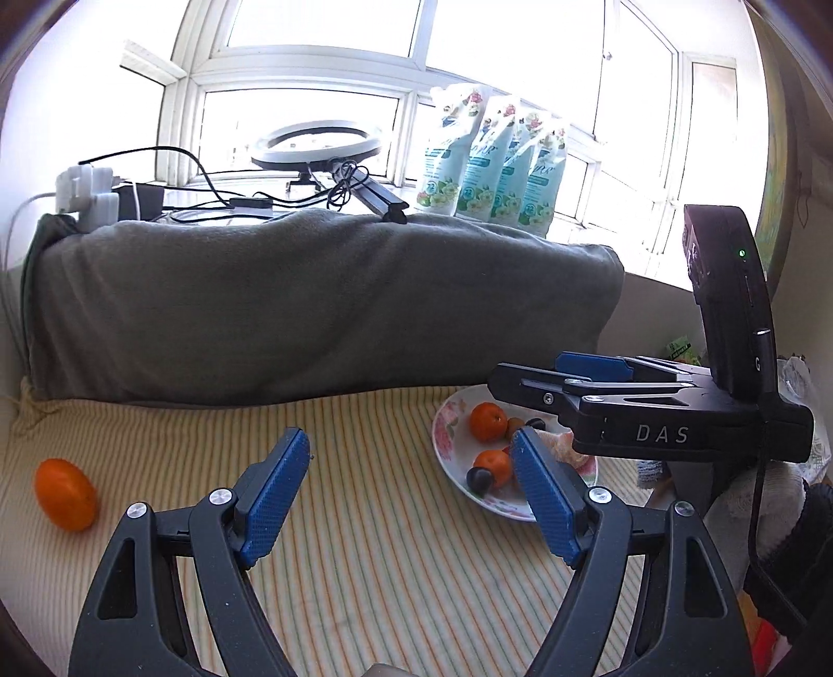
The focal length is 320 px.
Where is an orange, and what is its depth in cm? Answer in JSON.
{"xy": [487, 422], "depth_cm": 30.5}
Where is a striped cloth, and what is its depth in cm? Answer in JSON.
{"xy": [386, 565], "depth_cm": 19.8}
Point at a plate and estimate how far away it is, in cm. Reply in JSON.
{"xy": [455, 445], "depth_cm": 29.5}
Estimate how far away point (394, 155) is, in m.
0.91
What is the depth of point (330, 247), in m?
0.25
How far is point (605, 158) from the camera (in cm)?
108.2
